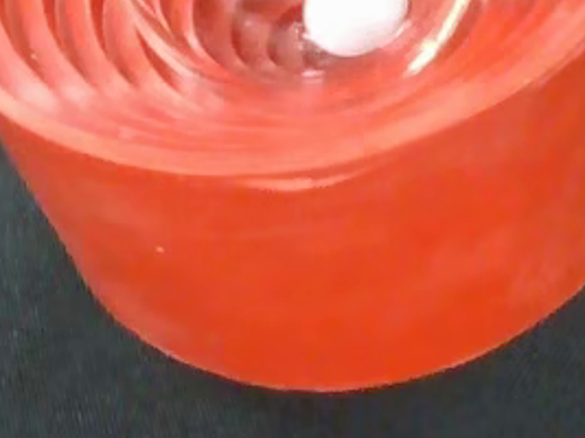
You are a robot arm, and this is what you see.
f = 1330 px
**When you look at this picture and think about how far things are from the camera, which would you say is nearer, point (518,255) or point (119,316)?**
Point (518,255)

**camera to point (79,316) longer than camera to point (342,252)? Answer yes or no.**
Yes

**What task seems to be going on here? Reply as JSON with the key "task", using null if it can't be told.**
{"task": null}

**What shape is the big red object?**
It is round, with curved sides like a short cylinder.

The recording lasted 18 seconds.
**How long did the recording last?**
The recording lasted 18 seconds.

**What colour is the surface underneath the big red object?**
Very dark grey or black

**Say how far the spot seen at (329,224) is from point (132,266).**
Approx. 1.2 inches

